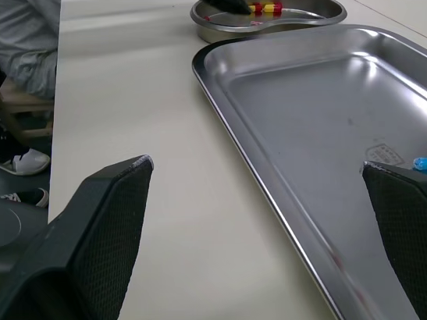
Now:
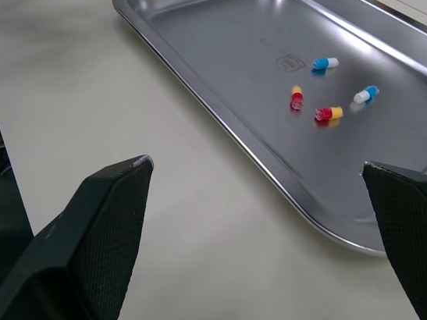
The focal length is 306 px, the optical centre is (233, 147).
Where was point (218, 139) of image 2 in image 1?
[282, 250]
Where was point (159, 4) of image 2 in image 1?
[239, 68]
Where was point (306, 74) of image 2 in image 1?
hidden
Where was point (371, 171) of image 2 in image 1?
on the gripper
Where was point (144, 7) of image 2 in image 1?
[223, 70]
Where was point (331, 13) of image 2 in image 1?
out of view
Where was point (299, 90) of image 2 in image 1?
hidden
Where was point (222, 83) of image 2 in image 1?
[297, 171]
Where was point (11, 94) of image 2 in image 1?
[70, 149]
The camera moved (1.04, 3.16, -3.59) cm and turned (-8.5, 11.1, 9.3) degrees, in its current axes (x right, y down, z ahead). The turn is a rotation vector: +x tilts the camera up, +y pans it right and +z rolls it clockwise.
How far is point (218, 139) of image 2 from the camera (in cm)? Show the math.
Match in image 1: (282, 250)
Lens distortion: small
With the camera's turn undone = (282, 250) rotated by (8.5, -11.1, -9.3) degrees = (233, 196)
Shift in y = 196 - 139 = 57 px
Pixels from centre = 196 - 147 = 49 px
Depth = (focal length * move down - pixels from centre * move ahead) / shift = (306 * 3.16 - 49 * (-3.59)) / 57 = (966.96 - (-175.91)) / 57 = 1142.87 / 57 = 20.1 cm
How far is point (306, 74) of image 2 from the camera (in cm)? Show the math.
Match in image 1: hidden, so can't triangulate
Estimated depth: about 24.5 cm
